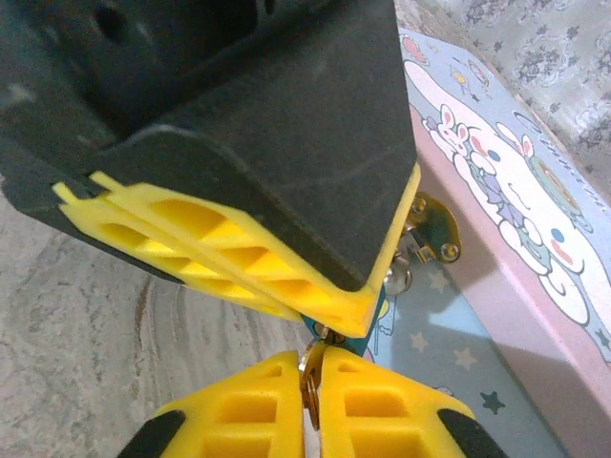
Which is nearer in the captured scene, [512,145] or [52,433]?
[52,433]

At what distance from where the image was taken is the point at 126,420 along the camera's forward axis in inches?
4.23

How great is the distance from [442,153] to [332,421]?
0.085 meters

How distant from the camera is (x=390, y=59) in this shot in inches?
2.46

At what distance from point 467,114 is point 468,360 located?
0.093 metres

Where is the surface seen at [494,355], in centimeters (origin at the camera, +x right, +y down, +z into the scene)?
(5.1, 3.5, 10.1)

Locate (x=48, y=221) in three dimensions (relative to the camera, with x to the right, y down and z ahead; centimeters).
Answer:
(-4.6, -0.1, 6.6)

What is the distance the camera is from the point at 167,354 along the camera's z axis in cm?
12.2

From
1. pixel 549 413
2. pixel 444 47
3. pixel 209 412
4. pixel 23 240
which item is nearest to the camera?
pixel 209 412

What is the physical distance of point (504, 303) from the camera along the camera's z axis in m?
0.097

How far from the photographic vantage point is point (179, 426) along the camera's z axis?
60 millimetres

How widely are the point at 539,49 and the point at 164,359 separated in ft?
1.865

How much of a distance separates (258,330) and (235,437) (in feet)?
0.274

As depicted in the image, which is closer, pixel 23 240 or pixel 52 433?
pixel 52 433

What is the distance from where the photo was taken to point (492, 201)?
114 millimetres

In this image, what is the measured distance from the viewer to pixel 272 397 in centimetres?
7.0

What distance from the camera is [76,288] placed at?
120 millimetres

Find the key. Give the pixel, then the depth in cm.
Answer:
[311, 374], 8.1 cm
